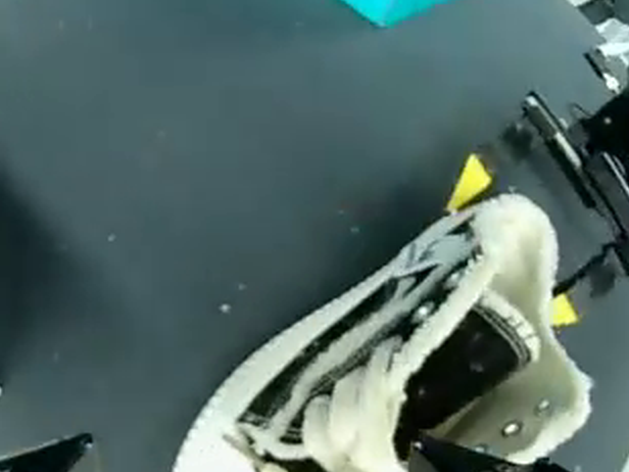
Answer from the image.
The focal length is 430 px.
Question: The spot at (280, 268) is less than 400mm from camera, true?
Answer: yep

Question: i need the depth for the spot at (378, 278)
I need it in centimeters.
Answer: 20.8

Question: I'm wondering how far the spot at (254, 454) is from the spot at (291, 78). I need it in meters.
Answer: 0.235

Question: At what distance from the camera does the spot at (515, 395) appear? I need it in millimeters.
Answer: 167

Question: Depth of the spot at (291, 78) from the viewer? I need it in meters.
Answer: 0.284

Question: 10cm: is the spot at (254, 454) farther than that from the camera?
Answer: yep

